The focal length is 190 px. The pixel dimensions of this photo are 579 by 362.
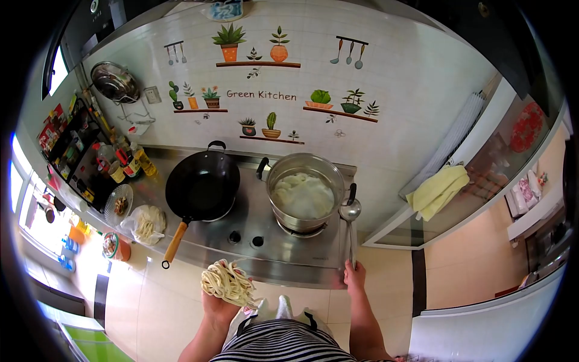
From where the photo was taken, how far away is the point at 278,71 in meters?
0.509

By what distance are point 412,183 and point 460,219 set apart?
868 mm

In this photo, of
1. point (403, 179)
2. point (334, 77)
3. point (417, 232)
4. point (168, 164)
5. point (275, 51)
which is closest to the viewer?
point (275, 51)

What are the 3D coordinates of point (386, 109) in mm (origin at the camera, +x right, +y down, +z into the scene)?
(329, -260, 572)

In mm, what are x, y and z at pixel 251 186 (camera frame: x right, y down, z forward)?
(-213, 18, 892)

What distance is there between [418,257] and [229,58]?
1971 mm

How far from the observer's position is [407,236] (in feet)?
4.908

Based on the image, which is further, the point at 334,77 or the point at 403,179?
the point at 403,179

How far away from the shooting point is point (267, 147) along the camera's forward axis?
2.662 ft

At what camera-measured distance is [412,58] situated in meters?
0.397

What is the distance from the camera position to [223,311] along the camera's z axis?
0.294m

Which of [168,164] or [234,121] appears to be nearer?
[234,121]

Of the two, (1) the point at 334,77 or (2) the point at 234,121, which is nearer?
(1) the point at 334,77

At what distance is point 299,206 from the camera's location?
65.2 centimetres

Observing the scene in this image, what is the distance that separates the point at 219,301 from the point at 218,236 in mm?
398

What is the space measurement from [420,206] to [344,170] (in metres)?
0.404

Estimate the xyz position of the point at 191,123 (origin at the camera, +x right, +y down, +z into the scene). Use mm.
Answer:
(-452, -258, 696)

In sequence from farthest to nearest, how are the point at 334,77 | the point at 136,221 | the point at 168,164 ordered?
the point at 168,164
the point at 136,221
the point at 334,77

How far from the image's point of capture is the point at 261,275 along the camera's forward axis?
72.9cm

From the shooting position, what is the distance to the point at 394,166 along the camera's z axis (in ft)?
2.683

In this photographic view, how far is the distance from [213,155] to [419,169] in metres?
0.941

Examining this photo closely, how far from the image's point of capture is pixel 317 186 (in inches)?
27.67

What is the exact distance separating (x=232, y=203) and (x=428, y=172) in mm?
877
